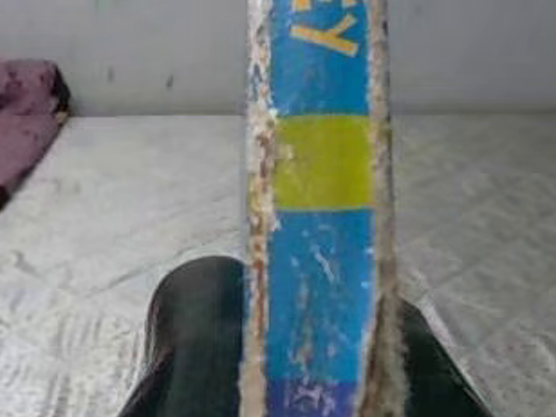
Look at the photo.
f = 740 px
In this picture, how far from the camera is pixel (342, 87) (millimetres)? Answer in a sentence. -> The distance from the camera to pixel (342, 87) is 67 millimetres.
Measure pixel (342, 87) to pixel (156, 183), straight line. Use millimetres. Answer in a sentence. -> The straight-line distance between pixel (342, 87) and pixel (156, 183) is 1122 millimetres.
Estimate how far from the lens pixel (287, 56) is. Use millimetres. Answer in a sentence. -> Pixel (287, 56) sits 69 millimetres from the camera.
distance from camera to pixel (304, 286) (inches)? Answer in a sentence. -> In this image, the depth of pixel (304, 286) is roughly 2.4 inches.
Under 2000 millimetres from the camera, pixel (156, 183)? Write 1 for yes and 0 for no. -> 1
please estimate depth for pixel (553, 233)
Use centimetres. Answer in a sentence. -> Pixel (553, 233) appears at a camera distance of 104.2 centimetres.
